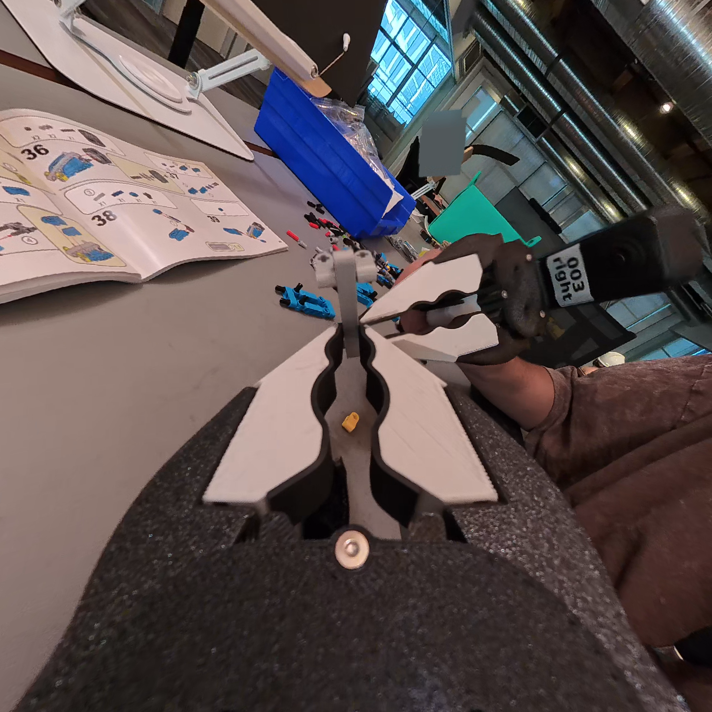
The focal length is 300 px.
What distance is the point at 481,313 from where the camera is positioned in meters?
0.204

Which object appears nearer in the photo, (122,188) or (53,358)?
(53,358)

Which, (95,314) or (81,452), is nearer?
(81,452)

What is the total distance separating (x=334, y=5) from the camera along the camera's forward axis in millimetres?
352

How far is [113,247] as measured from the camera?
0.601 ft

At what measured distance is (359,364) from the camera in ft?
0.975

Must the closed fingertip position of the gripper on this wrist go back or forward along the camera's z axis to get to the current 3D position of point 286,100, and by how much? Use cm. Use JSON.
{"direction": "forward", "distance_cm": 33.0}

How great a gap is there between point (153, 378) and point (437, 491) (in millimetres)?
153

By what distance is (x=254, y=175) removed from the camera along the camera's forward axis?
1.348 feet

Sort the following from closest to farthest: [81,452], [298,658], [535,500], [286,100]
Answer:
[298,658], [535,500], [81,452], [286,100]

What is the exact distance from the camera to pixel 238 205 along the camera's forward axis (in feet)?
1.062

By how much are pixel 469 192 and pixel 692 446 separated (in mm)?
1314

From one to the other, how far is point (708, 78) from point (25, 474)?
4.180m

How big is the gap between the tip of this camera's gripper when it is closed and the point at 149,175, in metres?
0.226

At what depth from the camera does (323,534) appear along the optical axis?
0.541 ft

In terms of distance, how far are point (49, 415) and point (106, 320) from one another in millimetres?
57

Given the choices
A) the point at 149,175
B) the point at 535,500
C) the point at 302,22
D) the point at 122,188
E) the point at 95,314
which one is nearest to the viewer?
the point at 535,500

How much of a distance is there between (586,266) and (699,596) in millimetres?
266

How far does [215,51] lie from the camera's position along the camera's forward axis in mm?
3277

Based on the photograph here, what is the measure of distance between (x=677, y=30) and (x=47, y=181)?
4.023 m

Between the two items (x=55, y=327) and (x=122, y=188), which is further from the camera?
(x=122, y=188)

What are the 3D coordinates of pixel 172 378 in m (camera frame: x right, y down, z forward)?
(-0.099, 0.012, 0.162)

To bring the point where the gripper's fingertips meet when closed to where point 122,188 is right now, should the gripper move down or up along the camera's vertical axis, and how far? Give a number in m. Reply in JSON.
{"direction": "up", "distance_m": 0.099}

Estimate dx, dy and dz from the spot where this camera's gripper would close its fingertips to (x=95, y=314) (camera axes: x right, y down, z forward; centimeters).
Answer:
(-13.5, -0.7, 0.2)

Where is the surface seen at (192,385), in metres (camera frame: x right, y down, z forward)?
(-0.091, 0.017, 0.167)

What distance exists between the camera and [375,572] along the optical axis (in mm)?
49

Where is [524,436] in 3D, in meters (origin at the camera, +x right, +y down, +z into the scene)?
(0.244, 0.117, 0.432)
